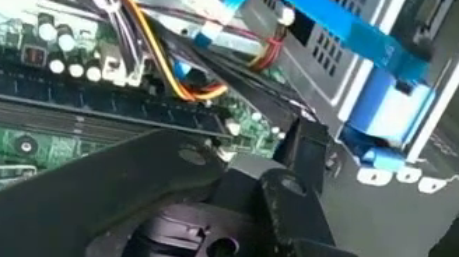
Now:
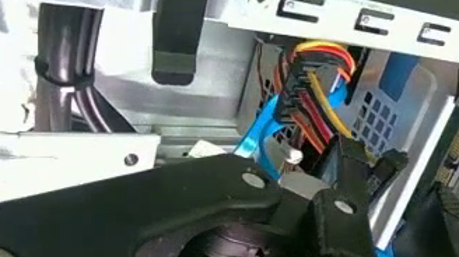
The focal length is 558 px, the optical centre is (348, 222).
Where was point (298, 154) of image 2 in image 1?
[291, 16]
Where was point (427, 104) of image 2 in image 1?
out of view
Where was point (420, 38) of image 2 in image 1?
out of view
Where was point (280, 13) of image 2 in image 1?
out of view
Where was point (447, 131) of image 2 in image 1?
out of view
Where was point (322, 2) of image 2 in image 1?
out of view
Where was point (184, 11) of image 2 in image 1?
out of view
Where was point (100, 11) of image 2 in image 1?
out of view
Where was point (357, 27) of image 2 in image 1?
out of view
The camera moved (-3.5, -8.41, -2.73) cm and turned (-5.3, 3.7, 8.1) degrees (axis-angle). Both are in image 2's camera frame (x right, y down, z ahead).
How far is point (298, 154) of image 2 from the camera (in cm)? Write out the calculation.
Match in image 1: (291, 16)
Lens distortion: small
Corrected for the turn = (291, 16) rotated by (5.3, -3.7, -8.1) degrees = (218, -34)
Parallax in y = -34 − 154 = -188 px
Pixels from centre = -34 − 222 = -256 px
Depth = (focal length × move down − pixels from centre × move ahead) / parallax = (558 × (-8.41) − (-256) × (-2.73)) / (-188) = (-4692.78 − 698.88) / (-188) = -5391.66 / (-188) = 28.7 cm
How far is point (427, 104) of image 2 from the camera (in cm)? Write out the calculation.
Match in image 1: out of view, so can't triangulate
Depth by eye ≈ 21.8 cm
